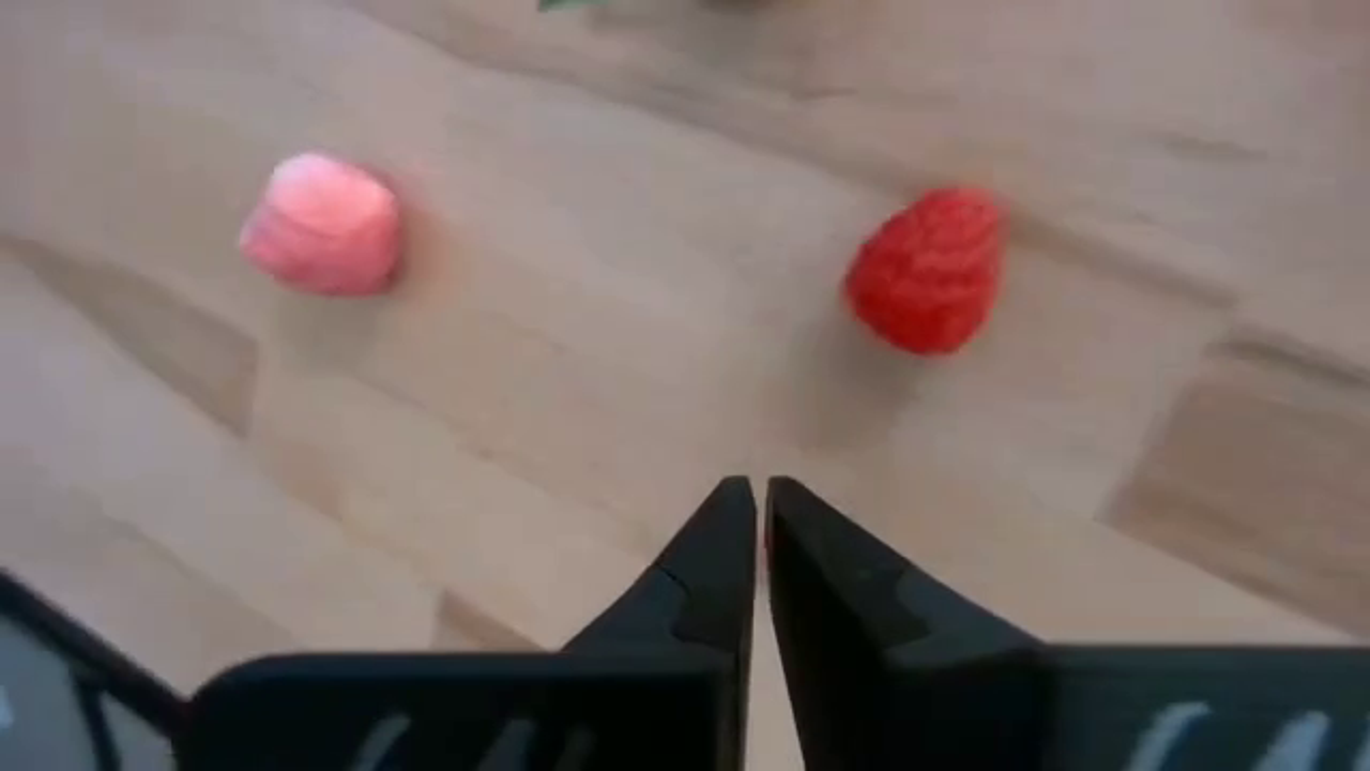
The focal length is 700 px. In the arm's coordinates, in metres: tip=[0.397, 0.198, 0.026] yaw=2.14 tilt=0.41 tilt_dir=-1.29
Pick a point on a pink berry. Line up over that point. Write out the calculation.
Pink berry: pixel (322, 221)
Going straight down, the gripper lands at: (814, 449)
Gap right in the image ≈ -0.097 m
Gap up in the image ≈ 0.043 m
Image right, in the arm's axes = (cos(yaw), sin(yaw)) = (cos(2.14), sin(2.14)) = (-0.539, 0.842)
Image up, in the arm's axes = (-sin(yaw), cos(yaw)) = (-0.842, -0.539)
Move = gap right × image right + gap up × image up = -0.097 × (-0.539, 0.842) + 0.043 × (-0.842, -0.539) = (0.016, -0.105) m
New position = tip + move = (0.397, 0.198) + (0.016, -0.105) = (0.413, 0.093) m
Length of the move = √(0.016² + (-0.105)²) = 0.106 m
Lined up already (within 0.02 m)? 0.106 ≥ 0.02, so no
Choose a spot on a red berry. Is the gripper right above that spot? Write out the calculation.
Red berry: pixel (923, 270)
Going straight down, the gripper lands at: (814, 449)
Gap right in the image ≈ 0.019 m
Gap up in the image ≈ 0.037 m
Image right, in the arm's axes = (cos(yaw), sin(yaw)) = (cos(2.14), sin(2.14)) = (-0.539, 0.842)
Image up, in the arm's axes = (-sin(yaw), cos(yaw)) = (-0.842, -0.539)
Move = gap right × image right + gap up × image up = 0.019 × (-0.539, 0.842) + 0.037 × (-0.842, -0.539) = (-0.041, -0.004) m
New position = tip + move = (0.397, 0.198) + (-0.041, -0.004) = (0.356, 0.194) m
Length of the move = √((-0.041)² + (-0.004)²) = 0.041 m
Lined up (within 0.02 m)? 0.041 ≥ 0.02, so no
